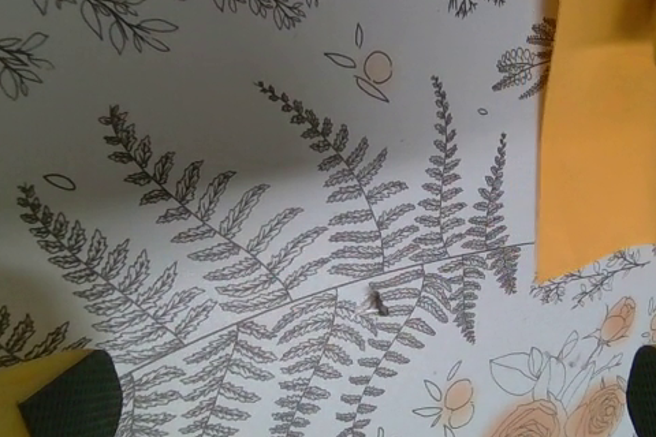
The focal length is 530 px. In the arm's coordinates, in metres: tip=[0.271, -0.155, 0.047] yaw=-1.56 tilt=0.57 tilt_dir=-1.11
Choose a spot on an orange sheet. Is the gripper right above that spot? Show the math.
Orange sheet: pixel (637, 171)
Spot straight below the gripper: (296, 299)
Error right in the image: about 0.122 m
Error up in the image: about 0.017 m
Image right, in the arm's axes = (cos(yaw), sin(yaw)) = (cos(-1.56), sin(-1.56)) = (0.011, -1.000)
Image up, in the arm's axes = (-sin(yaw), cos(yaw)) = (1.000, 0.011)
Move = error right * image right + error up * image up = 0.122 * (0.011, -1.000) + 0.017 * (1.000, 0.011) = (0.018, -0.122) m
Goal = tip + move = (0.271, -0.155) + (0.018, -0.122) = (0.289, -0.277) m
Distance to move = sqrt(0.018^2 + (-0.122)^2) = 0.123 m
Lined up (within 0.02 m)? 0.123 >= 0.02, so no
